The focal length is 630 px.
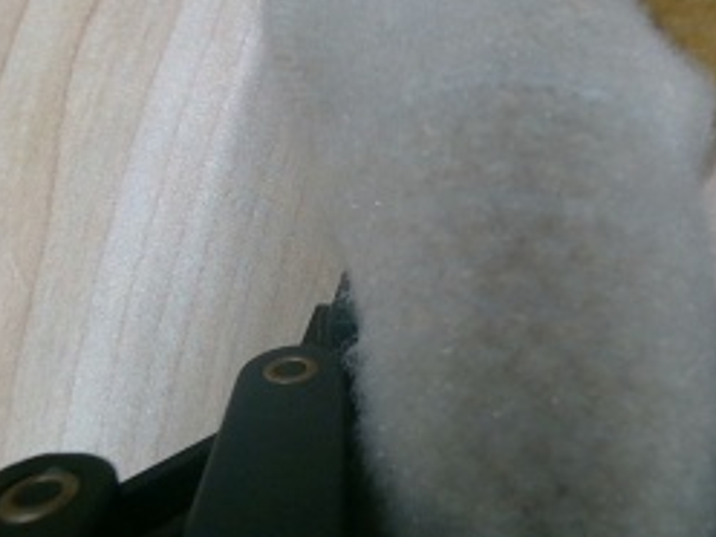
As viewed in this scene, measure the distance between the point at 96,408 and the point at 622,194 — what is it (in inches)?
3.92

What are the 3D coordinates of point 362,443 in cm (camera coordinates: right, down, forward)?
(0.1, 2.0, 7.3)

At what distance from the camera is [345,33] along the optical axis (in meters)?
0.10

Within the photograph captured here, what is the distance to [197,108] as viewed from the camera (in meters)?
0.13

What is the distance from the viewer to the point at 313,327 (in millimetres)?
107

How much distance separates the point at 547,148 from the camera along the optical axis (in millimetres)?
72

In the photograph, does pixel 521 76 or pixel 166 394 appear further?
pixel 166 394

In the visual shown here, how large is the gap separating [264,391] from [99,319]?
0.06 meters

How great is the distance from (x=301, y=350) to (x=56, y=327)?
2.41 inches

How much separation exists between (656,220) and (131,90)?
10.3 centimetres

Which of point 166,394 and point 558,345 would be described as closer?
point 558,345

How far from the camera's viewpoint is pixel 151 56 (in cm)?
13.1

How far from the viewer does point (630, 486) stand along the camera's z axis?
0.06 m

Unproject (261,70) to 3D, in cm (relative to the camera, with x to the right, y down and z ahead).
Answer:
(-1.8, -3.9, 12.7)

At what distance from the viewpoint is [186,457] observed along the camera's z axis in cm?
7.8

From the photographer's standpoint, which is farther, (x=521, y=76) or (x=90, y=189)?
(x=90, y=189)

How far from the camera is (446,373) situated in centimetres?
6.7

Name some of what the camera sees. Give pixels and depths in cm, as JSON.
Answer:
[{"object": "grey plush", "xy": [538, 368], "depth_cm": 6.3}]
